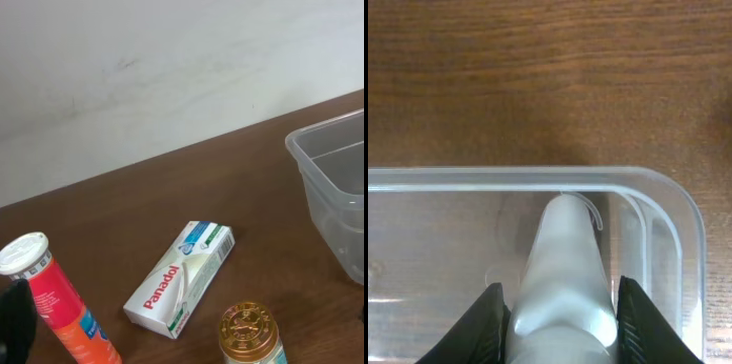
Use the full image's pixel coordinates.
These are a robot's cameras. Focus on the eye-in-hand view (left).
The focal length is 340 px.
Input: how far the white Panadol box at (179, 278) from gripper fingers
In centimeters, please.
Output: 21.9cm
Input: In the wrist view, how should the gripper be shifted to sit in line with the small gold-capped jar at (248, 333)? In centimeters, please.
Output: 2.9cm right / 10.8cm down
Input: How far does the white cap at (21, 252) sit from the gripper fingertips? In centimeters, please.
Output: 15.2cm
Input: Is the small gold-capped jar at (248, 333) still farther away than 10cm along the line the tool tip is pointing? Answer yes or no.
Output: no
